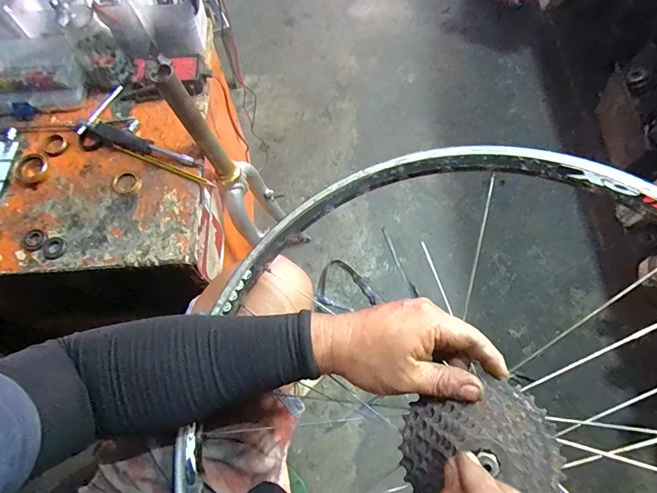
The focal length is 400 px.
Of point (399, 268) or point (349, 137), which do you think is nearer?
point (399, 268)

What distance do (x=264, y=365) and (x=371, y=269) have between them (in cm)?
69.4

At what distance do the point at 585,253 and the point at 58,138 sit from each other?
116.5cm

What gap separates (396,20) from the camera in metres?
1.342

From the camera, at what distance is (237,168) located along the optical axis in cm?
65.0

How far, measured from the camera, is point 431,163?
42.6cm

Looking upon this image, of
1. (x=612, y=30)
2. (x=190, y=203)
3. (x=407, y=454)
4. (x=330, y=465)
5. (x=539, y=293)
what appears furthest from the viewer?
(x=612, y=30)

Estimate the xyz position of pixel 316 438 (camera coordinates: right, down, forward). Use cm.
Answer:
(-2.6, 41.7, 87.7)

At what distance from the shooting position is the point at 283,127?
1186 mm

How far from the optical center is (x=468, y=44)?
1.319 meters

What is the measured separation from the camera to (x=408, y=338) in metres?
0.324

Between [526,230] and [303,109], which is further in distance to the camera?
[303,109]

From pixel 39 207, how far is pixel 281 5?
1.134 metres

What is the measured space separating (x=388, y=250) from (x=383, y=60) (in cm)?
64.3

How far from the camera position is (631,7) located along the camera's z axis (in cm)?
115.7

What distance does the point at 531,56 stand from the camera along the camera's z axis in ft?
4.224

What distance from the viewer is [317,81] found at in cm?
124.0

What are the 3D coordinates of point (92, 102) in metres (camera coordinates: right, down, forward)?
(-0.360, -0.220, 0.616)

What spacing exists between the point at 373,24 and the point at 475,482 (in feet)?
4.552

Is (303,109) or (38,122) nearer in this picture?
(38,122)

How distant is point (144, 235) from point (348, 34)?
106.9cm

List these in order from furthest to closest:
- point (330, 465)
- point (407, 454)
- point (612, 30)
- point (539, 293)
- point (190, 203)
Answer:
point (612, 30) > point (539, 293) > point (330, 465) > point (190, 203) > point (407, 454)

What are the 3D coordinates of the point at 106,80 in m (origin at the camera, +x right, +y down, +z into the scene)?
(-0.344, -0.256, 0.624)
